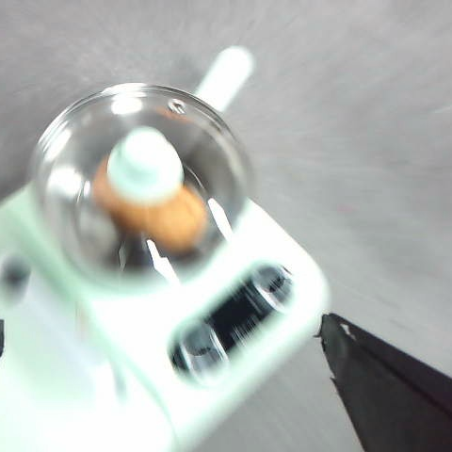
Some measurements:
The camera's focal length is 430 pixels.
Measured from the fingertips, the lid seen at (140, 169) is 159mm away.
